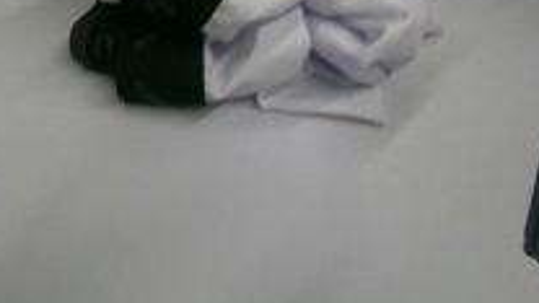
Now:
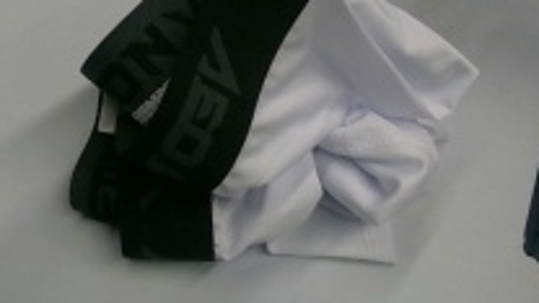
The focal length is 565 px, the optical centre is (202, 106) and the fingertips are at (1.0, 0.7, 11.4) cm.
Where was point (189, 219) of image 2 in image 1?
[181, 61]
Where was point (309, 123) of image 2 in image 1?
out of view
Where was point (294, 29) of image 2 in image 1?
out of view
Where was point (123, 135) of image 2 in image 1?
out of view
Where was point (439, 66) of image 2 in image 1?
out of view
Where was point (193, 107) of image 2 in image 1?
out of view
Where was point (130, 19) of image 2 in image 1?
out of view
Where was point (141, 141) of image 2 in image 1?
out of view
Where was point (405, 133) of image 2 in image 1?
out of view
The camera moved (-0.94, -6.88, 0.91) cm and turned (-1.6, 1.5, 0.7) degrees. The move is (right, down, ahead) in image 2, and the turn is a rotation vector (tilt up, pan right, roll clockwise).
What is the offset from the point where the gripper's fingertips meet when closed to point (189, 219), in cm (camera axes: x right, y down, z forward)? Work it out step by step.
Same point in image 1: (181, 61)
Lens distortion: small
With the camera's turn undone = (181, 61) rotated by (1.6, -1.5, -0.7) degrees = (165, 45)
Parallax in y = 45 - 219 = -174 px
Pixels from centre = 45 - 106 = -61 px
Depth = (focal length * move down - pixels from centre * move ahead) / parallax = (565 * (-6.88) - (-61) * 0.91) / (-174) = (-3887.2 - (-55.51)) / (-174) = -3831.69 / (-174) = 22.0 cm
Right of the camera = (x - centre x) * depth / focal length = (189 - 202) * 22.0 / 565 = -0.5 cm
Down from the camera = (y - centre y) * depth / focal length = (219 - 106) * 22.0 / 565 = 4.4 cm
From the fingertips = (right, down, depth) - fingertips = (-0.5, 4.4, 22.0) - (1.0, 0.7, 11.4) = (-1.5, 3.7, 10.6) cm
Would closing now pinch that exact spot? no
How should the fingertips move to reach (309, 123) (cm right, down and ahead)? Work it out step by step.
Same point in image 1: out of view, so can't triangulate
Depth: about 22.7 cm
Right of the camera = (x - centre x) * depth / focal length = (309 - 202) * 22.7 / 565 = 4.3 cm
Down from the camera = (y - centre y) * depth / focal length = (123 - 106) * 22.7 / 565 = 0.7 cm
From the fingertips = (right, down, depth) - fingertips = (4.3, 0.7, 22.7) - (1.0, 0.7, 11.4) = (3.3, 0.0, 11.3) cm
Would closing now pinch that exact spot? no
